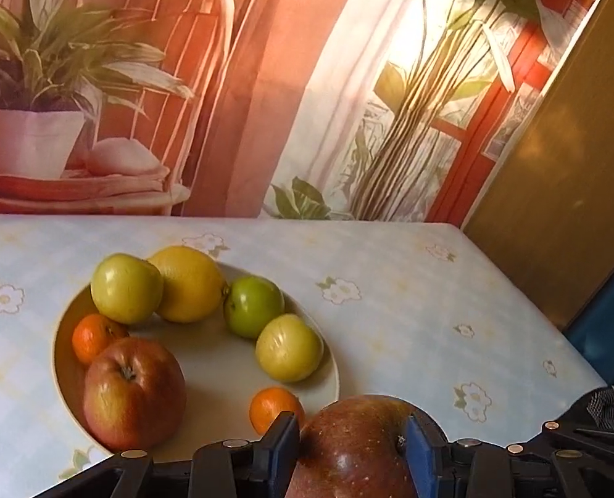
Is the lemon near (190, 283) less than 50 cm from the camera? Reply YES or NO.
YES

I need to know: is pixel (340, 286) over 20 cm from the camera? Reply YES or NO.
YES

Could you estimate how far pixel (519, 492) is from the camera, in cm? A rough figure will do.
Roughly 8 cm from the viewpoint.

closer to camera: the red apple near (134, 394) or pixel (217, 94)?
The red apple near (134, 394), it seems.

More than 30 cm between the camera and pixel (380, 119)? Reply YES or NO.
YES

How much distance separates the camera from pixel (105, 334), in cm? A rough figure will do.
Somewhere near 27 cm.

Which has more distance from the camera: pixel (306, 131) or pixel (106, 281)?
Probably pixel (306, 131).

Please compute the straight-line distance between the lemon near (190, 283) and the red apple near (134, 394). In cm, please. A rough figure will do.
approx 11 cm

